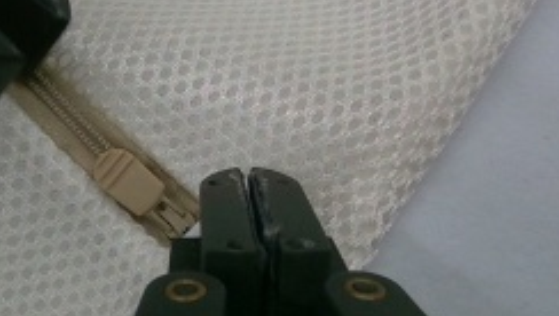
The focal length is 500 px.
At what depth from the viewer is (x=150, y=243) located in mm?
96

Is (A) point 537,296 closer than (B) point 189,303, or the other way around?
(B) point 189,303

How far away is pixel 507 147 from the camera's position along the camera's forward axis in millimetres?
121

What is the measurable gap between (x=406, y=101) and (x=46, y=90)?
7.6 centimetres

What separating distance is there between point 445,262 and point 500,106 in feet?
0.14

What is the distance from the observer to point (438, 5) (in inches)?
4.61

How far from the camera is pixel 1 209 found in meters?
0.10

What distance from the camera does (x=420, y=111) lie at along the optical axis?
103mm

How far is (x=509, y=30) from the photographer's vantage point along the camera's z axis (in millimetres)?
115

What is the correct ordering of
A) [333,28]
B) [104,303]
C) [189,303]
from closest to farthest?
[189,303]
[104,303]
[333,28]

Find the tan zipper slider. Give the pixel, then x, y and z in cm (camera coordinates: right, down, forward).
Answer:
[122,182], at (-3.2, 0.5, 9.9)

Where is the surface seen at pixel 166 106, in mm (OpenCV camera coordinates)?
(-24, -11, 105)

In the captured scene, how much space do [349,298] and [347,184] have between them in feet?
0.11

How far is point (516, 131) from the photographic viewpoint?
123mm

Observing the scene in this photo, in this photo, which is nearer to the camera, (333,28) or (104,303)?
(104,303)

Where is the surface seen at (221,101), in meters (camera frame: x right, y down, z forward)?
(-0.013, -0.012, 0.105)

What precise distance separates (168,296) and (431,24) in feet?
0.27

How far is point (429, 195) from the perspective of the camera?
11.3 centimetres
